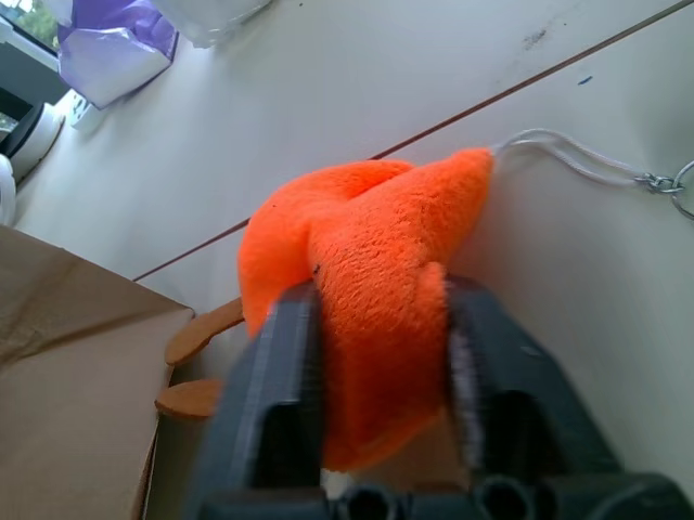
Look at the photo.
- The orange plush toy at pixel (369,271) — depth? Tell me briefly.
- Maybe 8.1 cm.
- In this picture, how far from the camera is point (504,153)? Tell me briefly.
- About 11.9 cm.
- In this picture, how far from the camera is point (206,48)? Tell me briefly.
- Maybe 33.3 cm.
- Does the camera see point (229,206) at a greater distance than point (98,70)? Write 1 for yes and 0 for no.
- 0
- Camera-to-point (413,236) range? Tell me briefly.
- Maybe 8.7 cm.
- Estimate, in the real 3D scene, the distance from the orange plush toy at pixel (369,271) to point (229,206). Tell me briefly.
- 13.9 cm or so.
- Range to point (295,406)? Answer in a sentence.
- The depth is 6.2 cm.
